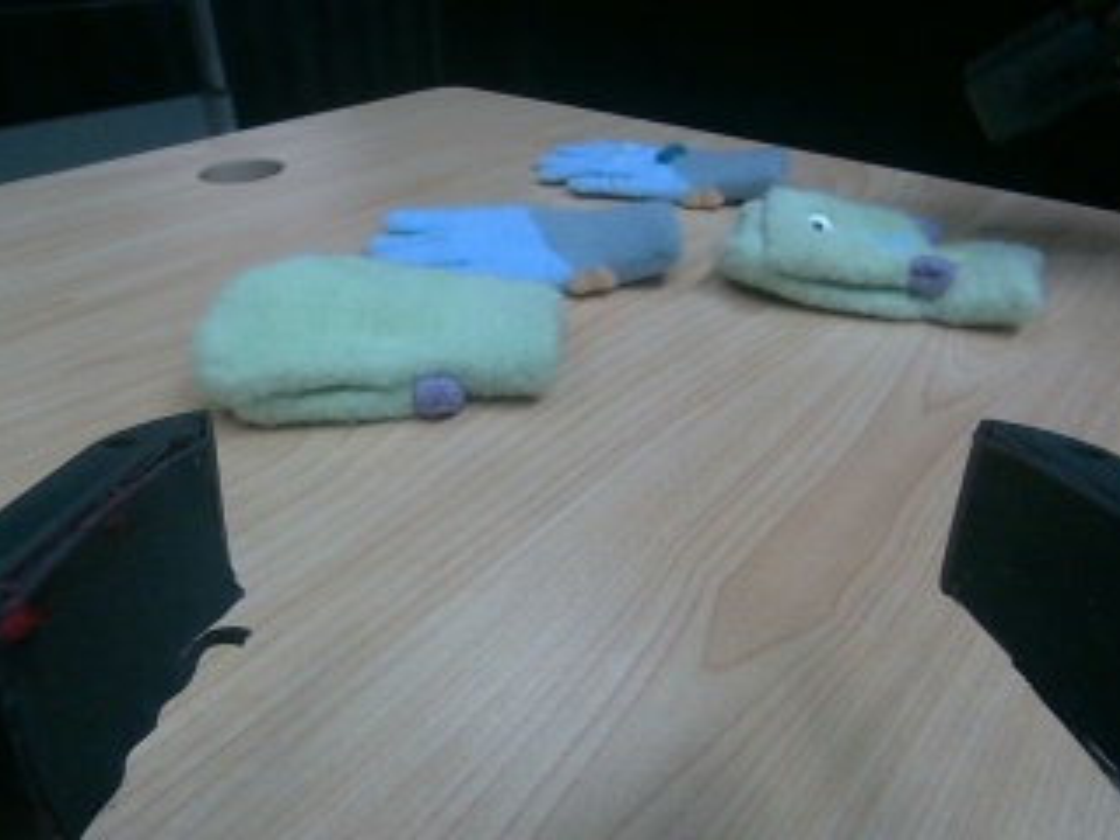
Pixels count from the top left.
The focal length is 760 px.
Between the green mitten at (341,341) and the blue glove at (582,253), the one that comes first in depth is the green mitten.
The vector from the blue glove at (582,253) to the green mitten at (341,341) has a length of 11.8 cm.
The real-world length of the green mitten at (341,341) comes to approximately 10.7 cm.
